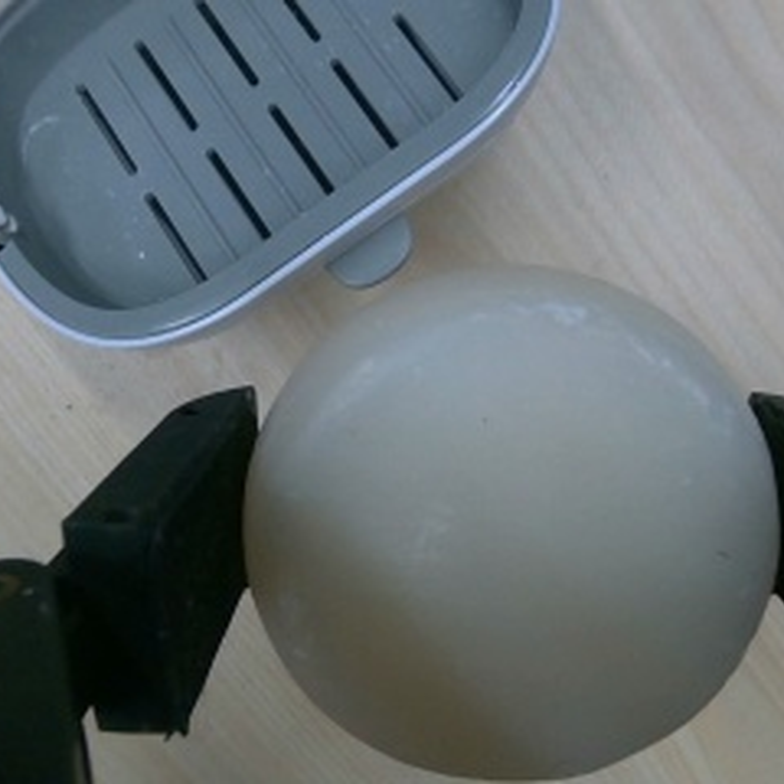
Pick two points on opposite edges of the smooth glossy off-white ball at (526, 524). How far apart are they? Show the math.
Real span ≈ 5.9 cm
Opposite edges: (246, 524), (775, 524)
Span in the image = 775 - 246 = 529 px
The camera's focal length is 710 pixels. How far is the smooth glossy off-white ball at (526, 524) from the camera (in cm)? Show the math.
Distance = focal length * real span / span in the image = 710 * 5.9 / 529 = 7.9 cm
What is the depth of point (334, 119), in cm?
15.0
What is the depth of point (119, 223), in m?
0.153
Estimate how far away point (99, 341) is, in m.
0.134
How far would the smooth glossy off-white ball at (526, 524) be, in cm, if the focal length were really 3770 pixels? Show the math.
Distance = focal length * real span / span in the image = 3770 * 5.9 / 529 = 42.0 cm
